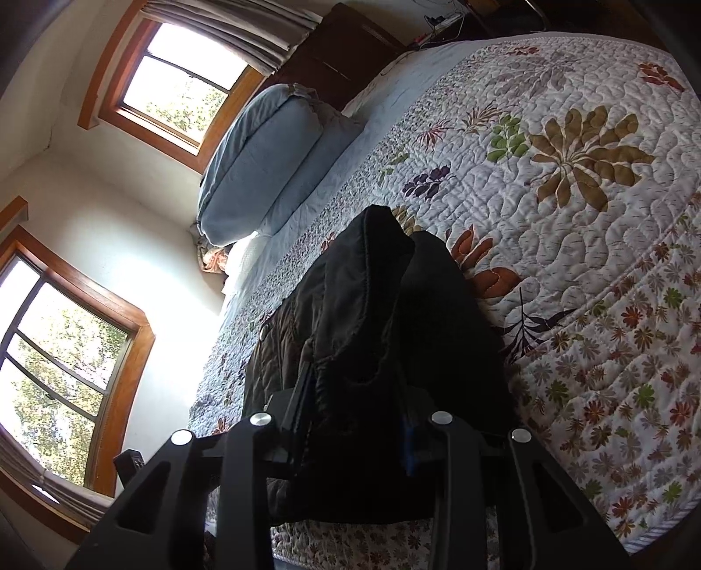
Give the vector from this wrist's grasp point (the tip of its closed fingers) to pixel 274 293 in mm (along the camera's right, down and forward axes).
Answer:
(-207, -54, 587)

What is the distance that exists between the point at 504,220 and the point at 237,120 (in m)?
1.064

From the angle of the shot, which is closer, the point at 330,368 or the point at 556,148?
the point at 330,368

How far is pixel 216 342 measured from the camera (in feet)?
3.334

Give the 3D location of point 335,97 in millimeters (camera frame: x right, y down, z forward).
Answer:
(-89, -1250, 1328)

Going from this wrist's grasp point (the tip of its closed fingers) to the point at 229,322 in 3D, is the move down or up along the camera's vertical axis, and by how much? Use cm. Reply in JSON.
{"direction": "down", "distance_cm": 5.5}

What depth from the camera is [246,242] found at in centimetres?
130.1

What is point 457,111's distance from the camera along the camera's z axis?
1.069 feet

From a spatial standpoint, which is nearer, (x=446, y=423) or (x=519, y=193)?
(x=446, y=423)

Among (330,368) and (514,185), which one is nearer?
(330,368)

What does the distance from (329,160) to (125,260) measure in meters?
1.764

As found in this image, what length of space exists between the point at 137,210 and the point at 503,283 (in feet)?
8.694

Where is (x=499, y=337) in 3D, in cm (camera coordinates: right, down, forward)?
(10.3, 2.6, 16.4)

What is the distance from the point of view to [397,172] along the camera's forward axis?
40.7cm

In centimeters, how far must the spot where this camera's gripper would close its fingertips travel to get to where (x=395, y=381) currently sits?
4.1

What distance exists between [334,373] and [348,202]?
0.527 m

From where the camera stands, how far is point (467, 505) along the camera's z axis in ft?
0.137

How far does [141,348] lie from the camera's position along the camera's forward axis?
1.345 m

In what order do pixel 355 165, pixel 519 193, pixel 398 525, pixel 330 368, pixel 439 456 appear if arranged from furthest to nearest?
pixel 355 165 > pixel 519 193 > pixel 398 525 > pixel 330 368 > pixel 439 456

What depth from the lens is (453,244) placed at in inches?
9.38

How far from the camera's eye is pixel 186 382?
1471 mm

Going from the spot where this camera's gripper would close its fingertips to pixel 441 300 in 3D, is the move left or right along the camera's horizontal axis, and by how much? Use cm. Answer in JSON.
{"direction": "right", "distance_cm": 5.8}

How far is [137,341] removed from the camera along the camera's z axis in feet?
4.405

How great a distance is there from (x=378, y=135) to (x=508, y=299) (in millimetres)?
624

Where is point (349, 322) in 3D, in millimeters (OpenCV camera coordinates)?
(0, 9, 107)

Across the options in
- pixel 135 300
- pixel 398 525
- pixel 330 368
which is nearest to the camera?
pixel 330 368

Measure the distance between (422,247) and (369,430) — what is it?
158 millimetres
